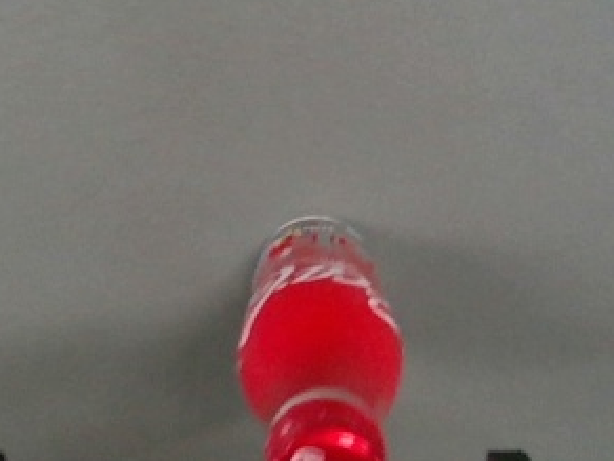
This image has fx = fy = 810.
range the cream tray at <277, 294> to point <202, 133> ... No cream tray in view
